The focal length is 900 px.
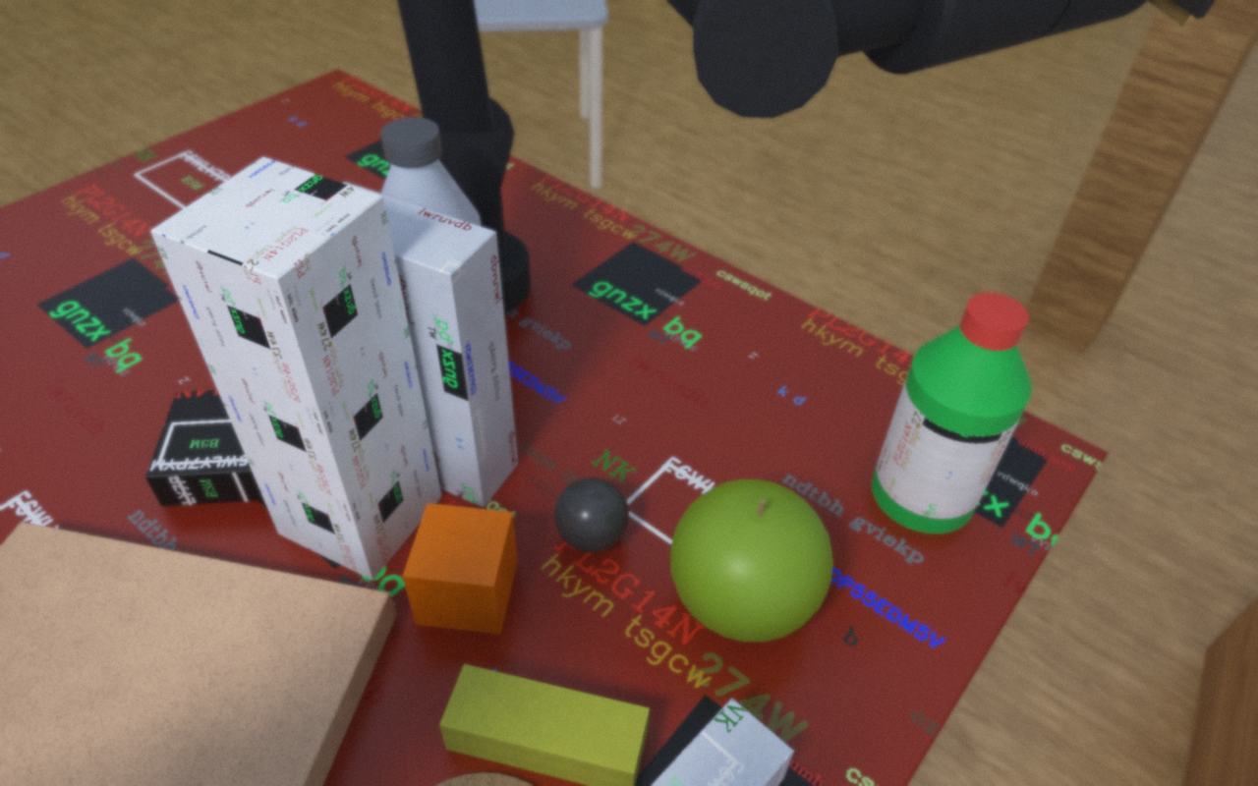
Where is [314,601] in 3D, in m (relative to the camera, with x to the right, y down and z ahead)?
(-0.163, 0.108, 0.466)

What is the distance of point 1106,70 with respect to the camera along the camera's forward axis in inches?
117.88

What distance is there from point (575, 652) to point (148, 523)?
0.265 metres

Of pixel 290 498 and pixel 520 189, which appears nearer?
pixel 290 498

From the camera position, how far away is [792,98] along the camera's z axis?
37.5 centimetres

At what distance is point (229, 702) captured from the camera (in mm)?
427

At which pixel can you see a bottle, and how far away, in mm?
(954, 418), 469 mm

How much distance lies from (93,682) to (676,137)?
2387mm

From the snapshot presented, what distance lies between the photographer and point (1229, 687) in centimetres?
132.0

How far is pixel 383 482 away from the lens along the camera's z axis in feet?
1.566

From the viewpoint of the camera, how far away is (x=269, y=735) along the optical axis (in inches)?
16.38

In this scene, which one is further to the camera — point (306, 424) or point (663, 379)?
point (663, 379)

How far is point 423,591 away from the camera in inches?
18.10

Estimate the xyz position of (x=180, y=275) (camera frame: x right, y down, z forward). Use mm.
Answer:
(-191, -50, 384)

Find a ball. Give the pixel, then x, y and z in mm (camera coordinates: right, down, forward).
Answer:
(592,515), at (-20, 67, 491)

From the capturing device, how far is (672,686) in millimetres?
463

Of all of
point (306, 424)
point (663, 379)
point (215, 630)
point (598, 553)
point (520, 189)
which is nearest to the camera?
point (306, 424)

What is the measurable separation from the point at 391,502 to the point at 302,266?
17.1cm

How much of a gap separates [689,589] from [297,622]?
0.200m
